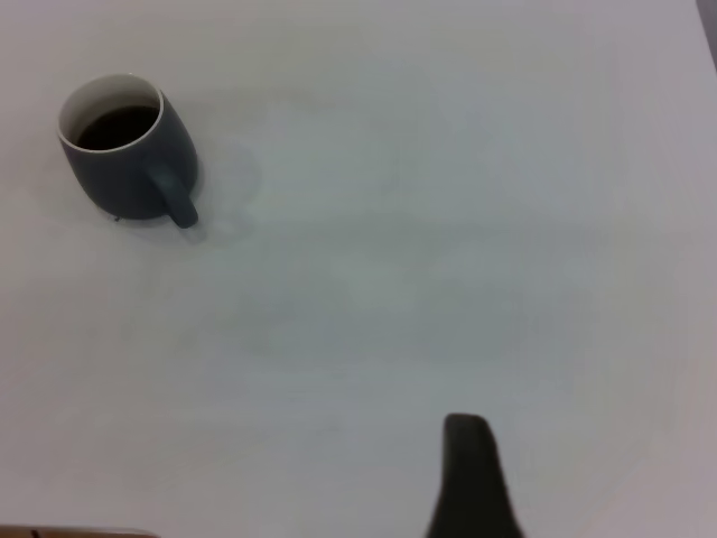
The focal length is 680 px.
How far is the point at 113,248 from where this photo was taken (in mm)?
557

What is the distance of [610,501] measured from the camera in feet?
1.503

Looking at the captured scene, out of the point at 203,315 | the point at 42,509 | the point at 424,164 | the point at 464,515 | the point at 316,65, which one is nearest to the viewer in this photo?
the point at 464,515

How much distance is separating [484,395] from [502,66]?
330 millimetres

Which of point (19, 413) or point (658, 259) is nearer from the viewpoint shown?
point (19, 413)

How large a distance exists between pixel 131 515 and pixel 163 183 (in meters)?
0.236

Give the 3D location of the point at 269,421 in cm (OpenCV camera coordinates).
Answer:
(-5.9, 10.5, 48.6)

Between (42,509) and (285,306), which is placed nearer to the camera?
(42,509)

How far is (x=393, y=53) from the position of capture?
66.3cm

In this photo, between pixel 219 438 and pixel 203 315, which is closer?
pixel 219 438

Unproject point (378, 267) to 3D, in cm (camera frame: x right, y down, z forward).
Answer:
(2.1, -0.6, 54.6)

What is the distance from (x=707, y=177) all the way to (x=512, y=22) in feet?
0.788

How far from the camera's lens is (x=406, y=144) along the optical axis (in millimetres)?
608

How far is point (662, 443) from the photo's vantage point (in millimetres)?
477

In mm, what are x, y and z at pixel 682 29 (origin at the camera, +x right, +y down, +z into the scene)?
(325, -241, 676)

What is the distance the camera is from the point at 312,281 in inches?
21.28

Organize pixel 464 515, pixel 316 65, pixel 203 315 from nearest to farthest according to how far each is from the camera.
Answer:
pixel 464 515 → pixel 203 315 → pixel 316 65

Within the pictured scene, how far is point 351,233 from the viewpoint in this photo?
563 millimetres

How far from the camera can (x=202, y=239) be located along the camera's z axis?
0.561m

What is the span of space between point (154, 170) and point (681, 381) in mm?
416

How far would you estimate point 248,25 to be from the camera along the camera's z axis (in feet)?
2.240

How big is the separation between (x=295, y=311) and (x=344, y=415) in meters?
0.092

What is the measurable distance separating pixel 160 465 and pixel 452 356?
0.221 m
